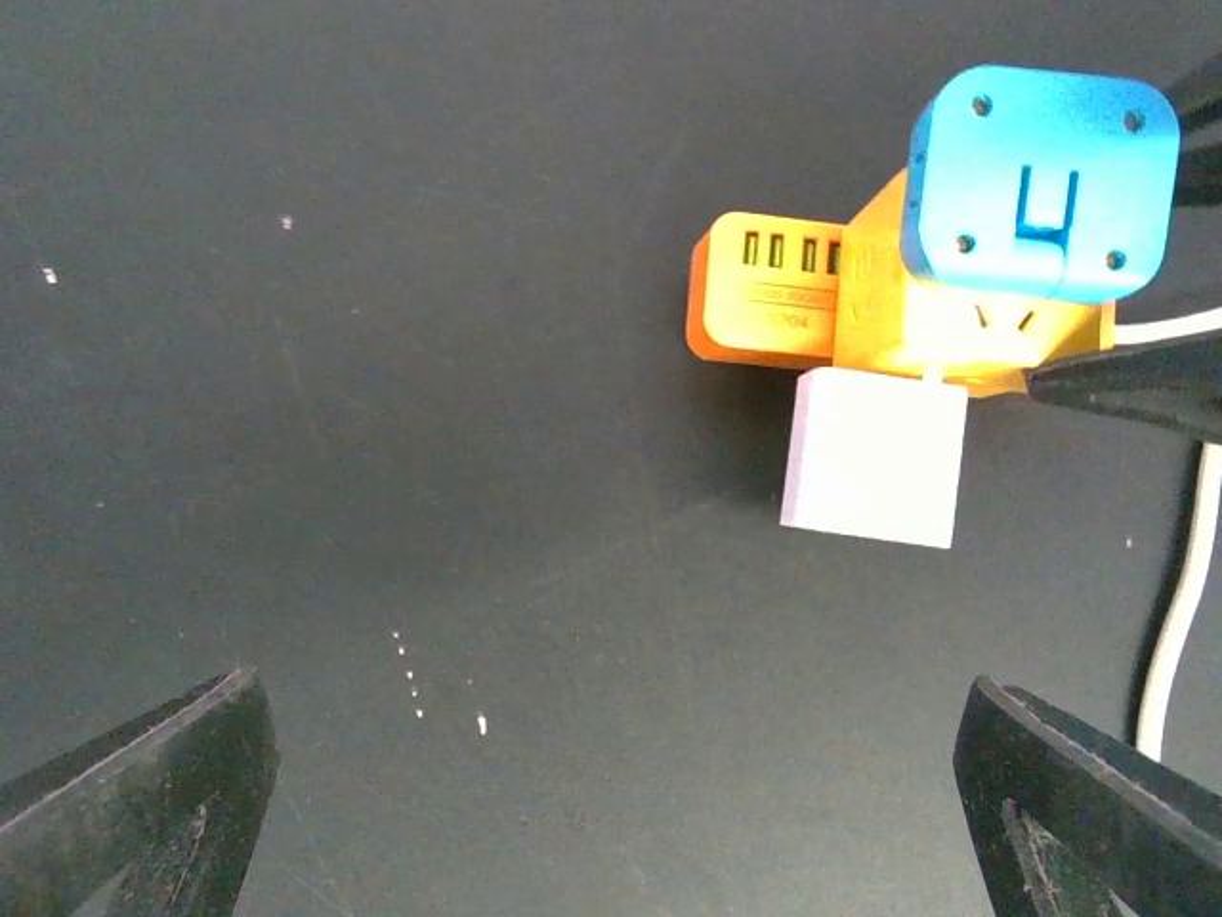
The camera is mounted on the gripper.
If the camera swivels sideways, in which direction, left or right, does the blue plug get centred before it is lost?

right

Making a two-panel strip of the yellow adapter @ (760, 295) and the blue plug arranged as they are in the photo, which panel goes on the left, the blue plug or the yellow adapter?

the yellow adapter

